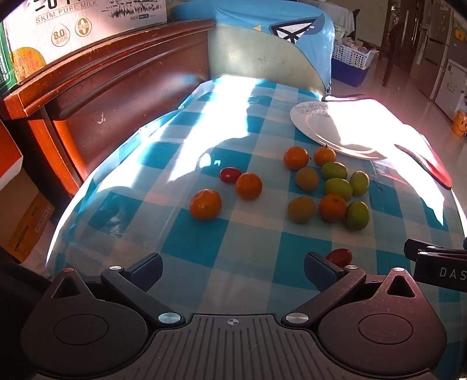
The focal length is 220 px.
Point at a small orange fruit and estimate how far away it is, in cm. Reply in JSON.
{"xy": [206, 202], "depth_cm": 21.5}
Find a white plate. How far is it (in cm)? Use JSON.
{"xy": [339, 127], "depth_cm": 35.4}
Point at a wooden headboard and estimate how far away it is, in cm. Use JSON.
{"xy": [70, 115], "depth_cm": 18.3}
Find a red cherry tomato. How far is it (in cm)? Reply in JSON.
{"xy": [229, 174], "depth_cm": 25.6}
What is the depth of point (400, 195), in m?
0.254
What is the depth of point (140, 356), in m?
0.043
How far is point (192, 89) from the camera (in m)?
0.455
